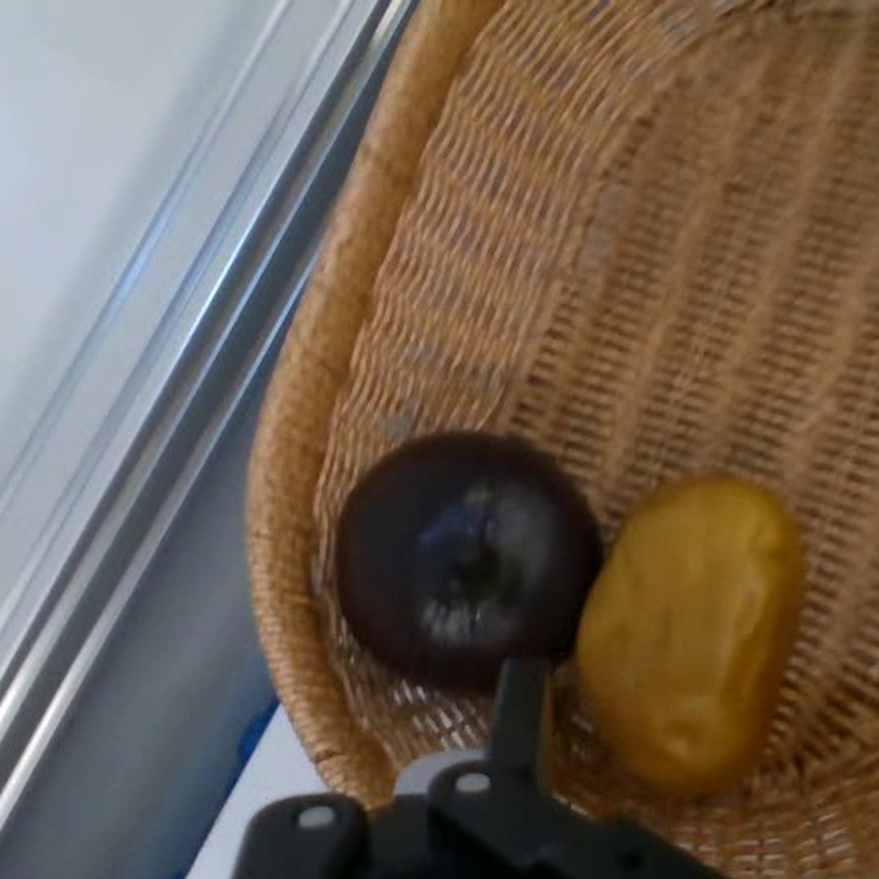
The real width of the potato is roughly 6.0 centimeters.
The real width of the purple vegetable is roughly 7.5 centimeters.
In this image, the depth of the purple vegetable is roughly 34.3 centimeters.
The real-world length of the potato comes to approximately 9.1 centimeters.
The direct distance between the purple vegetable at (468, 558) and the potato at (694, 624) works out to 6.6 centimeters.
